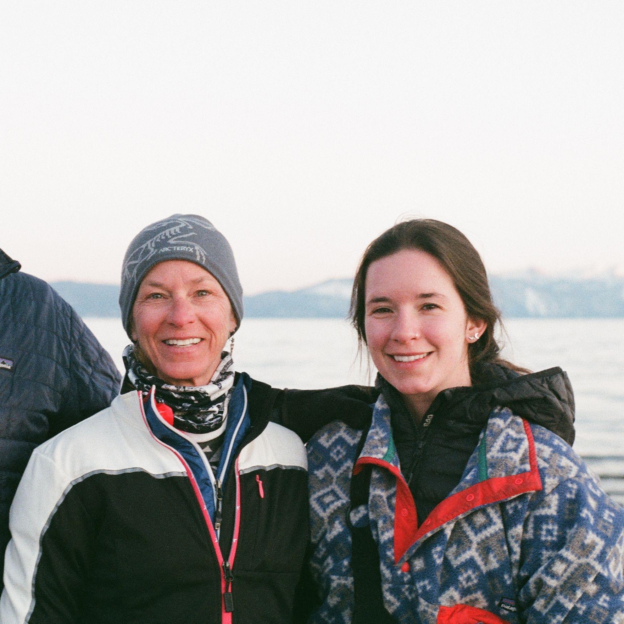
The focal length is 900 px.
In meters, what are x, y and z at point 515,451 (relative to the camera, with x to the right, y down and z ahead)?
(0.51, 0.35, 2.34)

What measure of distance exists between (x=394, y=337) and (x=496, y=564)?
2.08ft

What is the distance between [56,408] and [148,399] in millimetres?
390

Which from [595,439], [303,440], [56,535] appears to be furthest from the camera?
[595,439]

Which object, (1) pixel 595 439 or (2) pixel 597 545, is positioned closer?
(2) pixel 597 545

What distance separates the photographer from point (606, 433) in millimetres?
17370

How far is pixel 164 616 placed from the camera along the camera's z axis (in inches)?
89.1

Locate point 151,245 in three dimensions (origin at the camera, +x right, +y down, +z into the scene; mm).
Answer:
(-443, -185, 2457)

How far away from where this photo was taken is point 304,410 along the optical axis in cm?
266

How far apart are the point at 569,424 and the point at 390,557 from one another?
61cm

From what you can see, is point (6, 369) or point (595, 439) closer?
point (6, 369)

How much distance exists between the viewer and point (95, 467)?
2299mm

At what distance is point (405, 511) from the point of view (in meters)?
2.38

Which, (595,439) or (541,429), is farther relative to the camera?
(595,439)

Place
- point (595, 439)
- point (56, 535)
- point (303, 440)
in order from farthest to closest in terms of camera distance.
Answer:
point (595, 439)
point (303, 440)
point (56, 535)

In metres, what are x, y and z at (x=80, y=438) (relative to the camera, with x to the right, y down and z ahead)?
(-0.61, 0.34, 2.35)

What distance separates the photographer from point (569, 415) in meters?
2.52

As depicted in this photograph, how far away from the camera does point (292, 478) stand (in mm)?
2512

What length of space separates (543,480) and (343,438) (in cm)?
56

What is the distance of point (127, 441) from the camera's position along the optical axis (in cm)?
235

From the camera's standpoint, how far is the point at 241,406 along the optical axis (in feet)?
8.23

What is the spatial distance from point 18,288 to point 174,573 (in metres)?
1.00

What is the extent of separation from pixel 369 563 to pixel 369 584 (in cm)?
5
